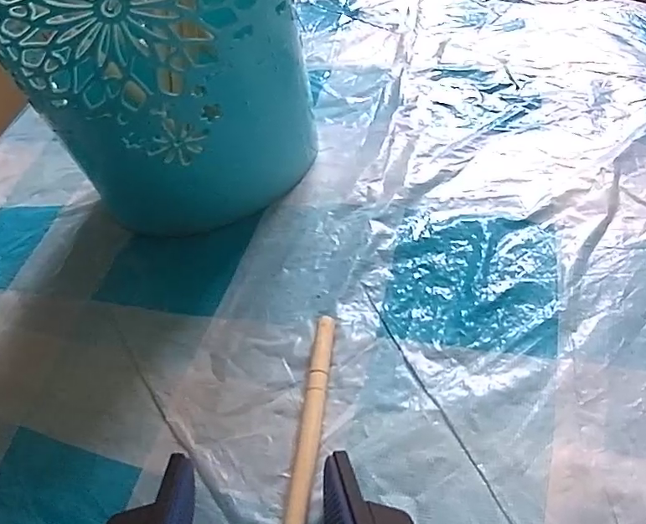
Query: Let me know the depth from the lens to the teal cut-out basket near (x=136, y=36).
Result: 13.7 cm.
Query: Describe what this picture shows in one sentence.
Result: A gripper's two dark jaws are on either side of a thin wooden stick, above a table with a shiny blue and white checked cover and a teal container with cut-out flower patterns.
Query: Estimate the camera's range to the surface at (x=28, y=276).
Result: 20.9 cm.
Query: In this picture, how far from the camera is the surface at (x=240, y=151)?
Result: 18.4 cm.
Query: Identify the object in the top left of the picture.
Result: It is a teal basket or container with a cut-out floral pattern.
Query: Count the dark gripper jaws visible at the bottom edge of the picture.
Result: Two jaws.
